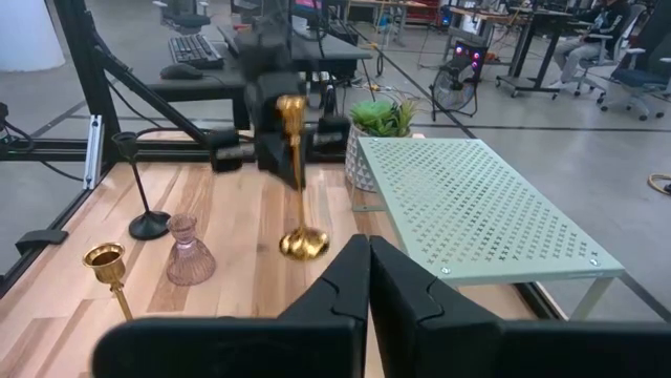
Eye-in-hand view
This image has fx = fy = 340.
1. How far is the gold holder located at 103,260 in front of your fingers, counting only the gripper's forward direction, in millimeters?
176
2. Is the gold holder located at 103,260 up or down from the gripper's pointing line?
down
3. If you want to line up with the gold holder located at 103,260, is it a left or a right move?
left
